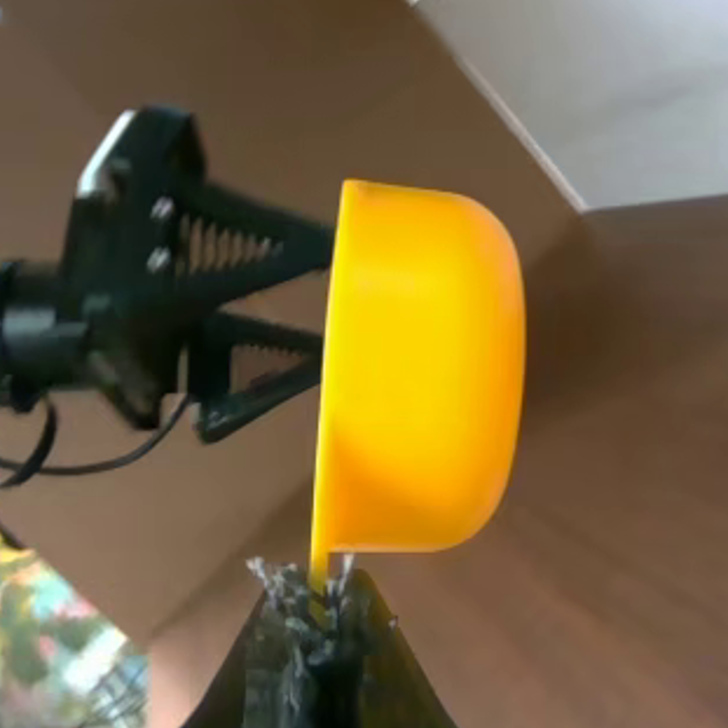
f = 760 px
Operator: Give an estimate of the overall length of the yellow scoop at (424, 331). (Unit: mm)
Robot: 54 millimeters
